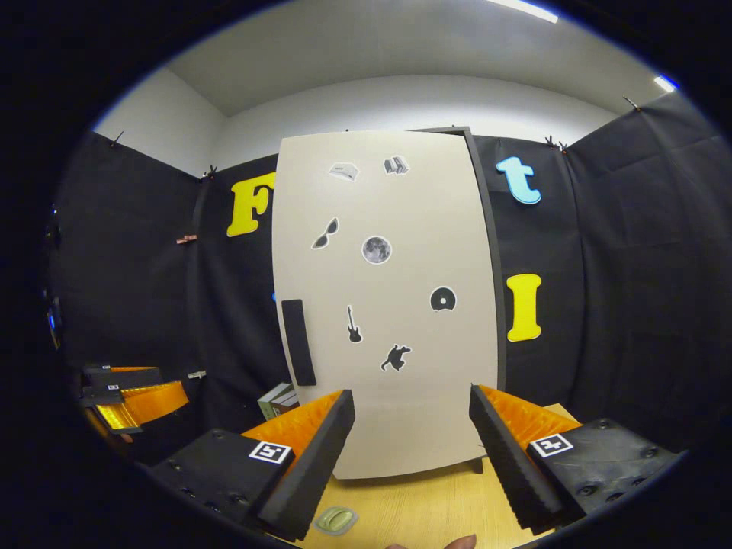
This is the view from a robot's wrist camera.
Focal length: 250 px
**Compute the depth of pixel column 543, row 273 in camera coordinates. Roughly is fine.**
It's roughly 81 centimeters from the lens.

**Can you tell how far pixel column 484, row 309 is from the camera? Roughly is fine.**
36 centimeters.

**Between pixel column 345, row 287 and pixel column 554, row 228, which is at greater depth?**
Pixel column 554, row 228, I'd say.

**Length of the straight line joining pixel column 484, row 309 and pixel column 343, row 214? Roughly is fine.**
Somewhere around 28 centimeters.

